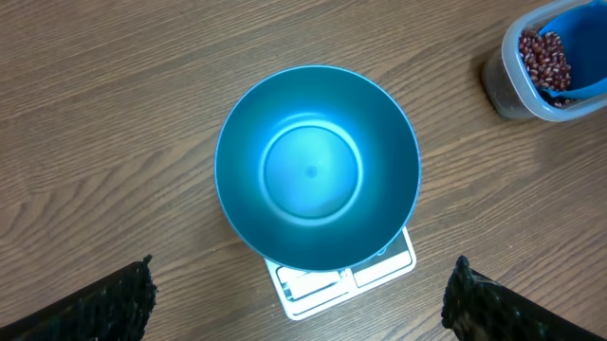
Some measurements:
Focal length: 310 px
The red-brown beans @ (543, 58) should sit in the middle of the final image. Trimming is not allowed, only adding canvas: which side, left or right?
Right
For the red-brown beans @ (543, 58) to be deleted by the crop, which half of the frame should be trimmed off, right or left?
Right
